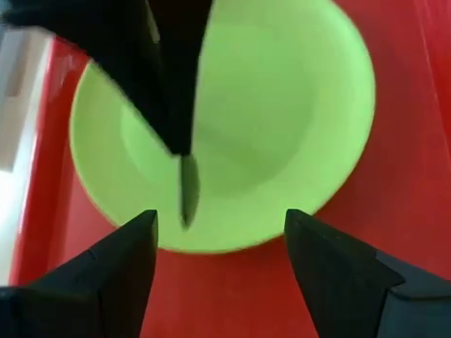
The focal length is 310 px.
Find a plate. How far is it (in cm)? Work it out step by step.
Pixel: (286, 99)
Endpoints: (92, 199), (366, 50)
Size in pixels = √((366 - 92)² + (199 - 50)²) = 312 px
Real size ≈ 23.8 cm
Distance = focal length × real size / size in pixels = 310 × 23.8 / 312 = 23.6 cm
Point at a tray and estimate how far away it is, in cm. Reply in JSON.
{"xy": [417, 202], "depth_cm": 21.3}
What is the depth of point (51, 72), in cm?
31.1
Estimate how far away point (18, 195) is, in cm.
31.1
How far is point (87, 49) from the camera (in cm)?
10.9
